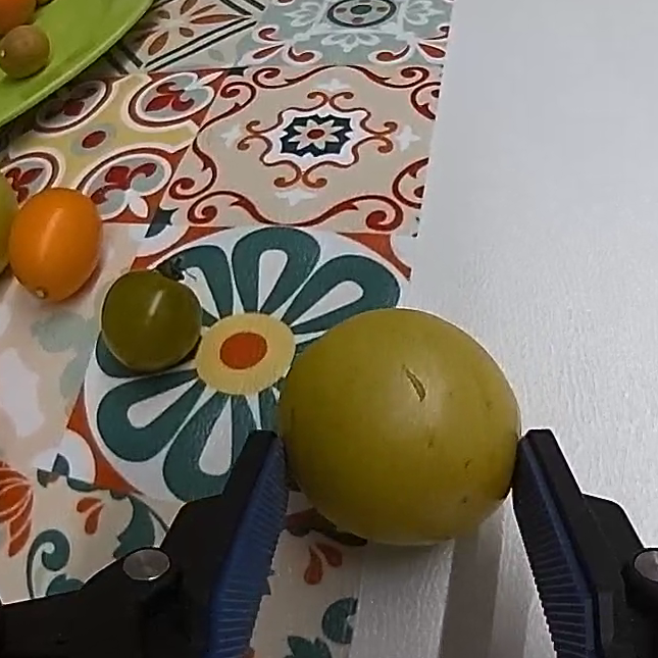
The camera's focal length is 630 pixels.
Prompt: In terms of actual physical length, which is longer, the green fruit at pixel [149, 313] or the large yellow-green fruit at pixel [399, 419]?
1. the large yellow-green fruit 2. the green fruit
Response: 1

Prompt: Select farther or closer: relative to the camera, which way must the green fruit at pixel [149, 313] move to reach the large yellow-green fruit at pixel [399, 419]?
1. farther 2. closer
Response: 2

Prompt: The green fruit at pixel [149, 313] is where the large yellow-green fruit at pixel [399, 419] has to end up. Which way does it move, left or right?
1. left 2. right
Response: 1

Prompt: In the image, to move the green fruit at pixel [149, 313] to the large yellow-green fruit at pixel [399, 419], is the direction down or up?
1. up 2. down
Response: 2

